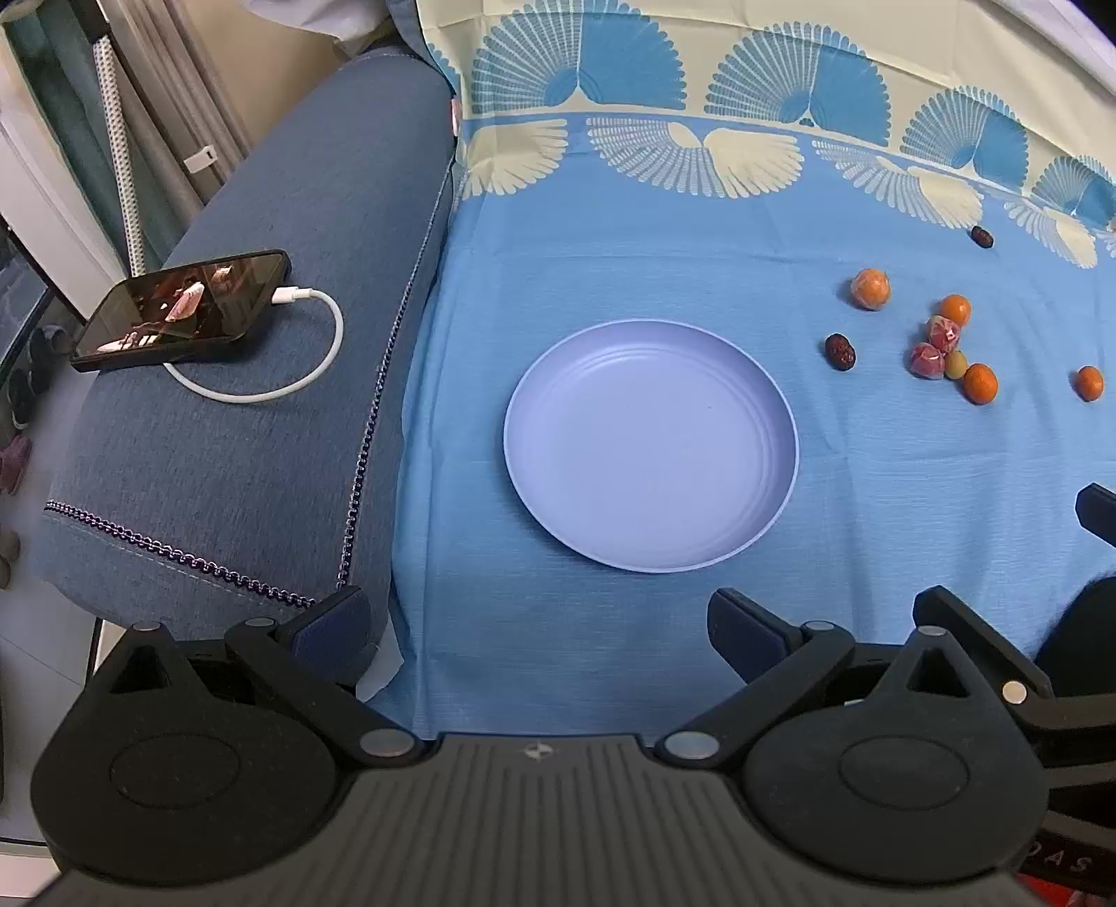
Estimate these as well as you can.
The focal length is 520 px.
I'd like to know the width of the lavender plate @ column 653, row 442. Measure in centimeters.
roughly 20.0 cm
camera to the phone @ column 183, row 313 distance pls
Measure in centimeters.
roughly 24.0 cm
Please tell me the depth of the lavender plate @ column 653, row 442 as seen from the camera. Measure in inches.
roughly 14.0 in
